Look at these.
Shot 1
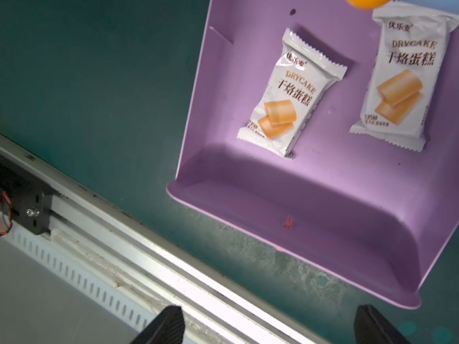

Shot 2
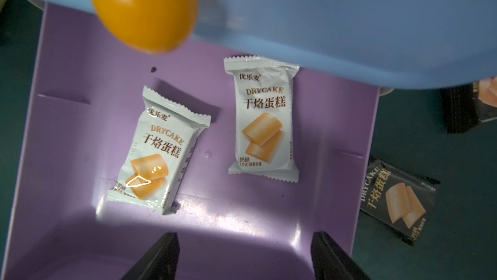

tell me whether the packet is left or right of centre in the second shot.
left
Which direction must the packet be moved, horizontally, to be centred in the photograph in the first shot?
left
